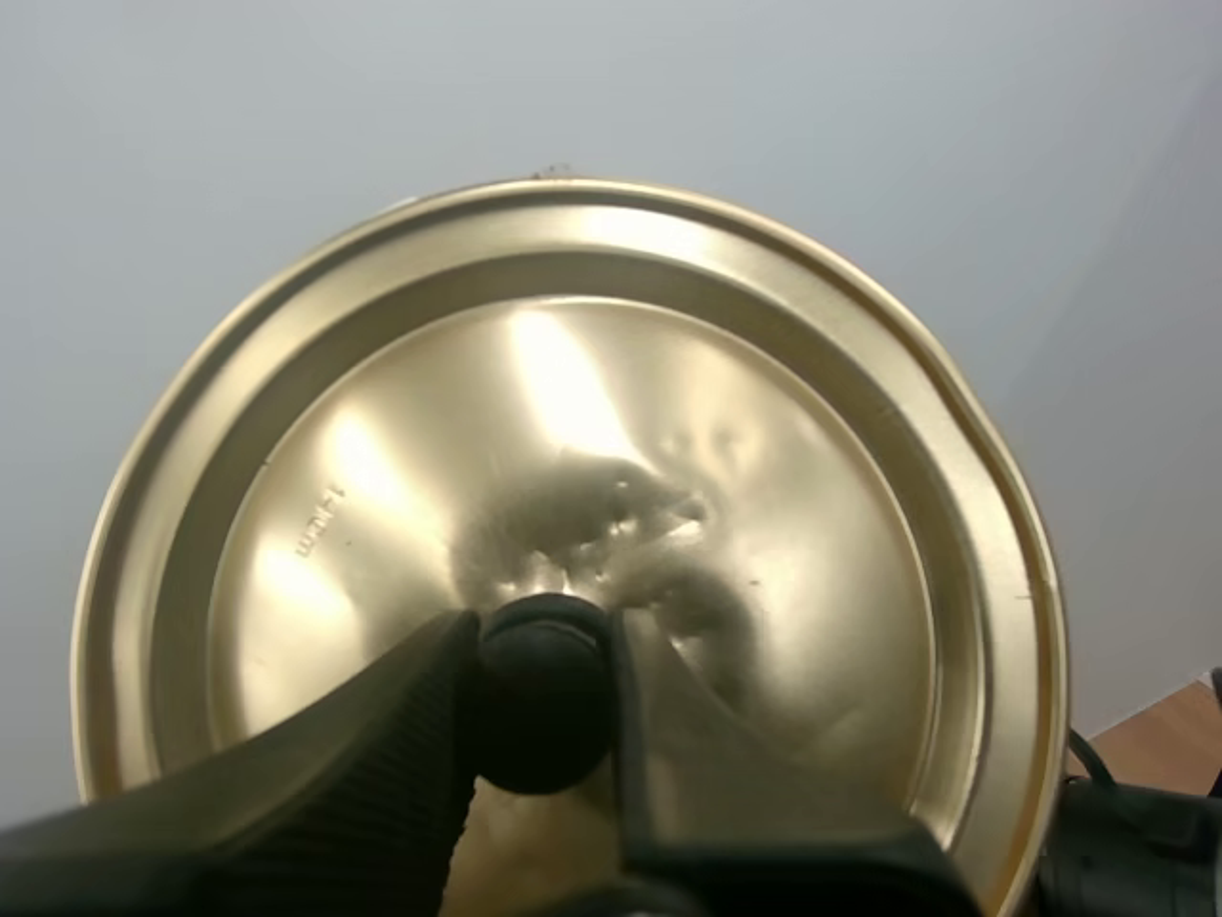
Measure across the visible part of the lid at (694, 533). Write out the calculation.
Actual size ~ 16.5 cm
Opposite edges: (127, 461), (1055, 579)
Size in the image = sqrt((1055 - 127)**2 + (579 - 461)**2) = 935 px
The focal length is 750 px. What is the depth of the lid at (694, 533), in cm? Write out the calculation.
Depth = focal length * actual size / size in the image = 750 * 16.5 / 935 = 13.2 cm
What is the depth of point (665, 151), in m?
0.397
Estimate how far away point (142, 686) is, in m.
0.134
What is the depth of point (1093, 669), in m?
0.626
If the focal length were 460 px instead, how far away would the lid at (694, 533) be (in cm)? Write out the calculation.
Depth = focal length * actual size / size in the image = 460 * 16.5 / 935 = 8.1 cm
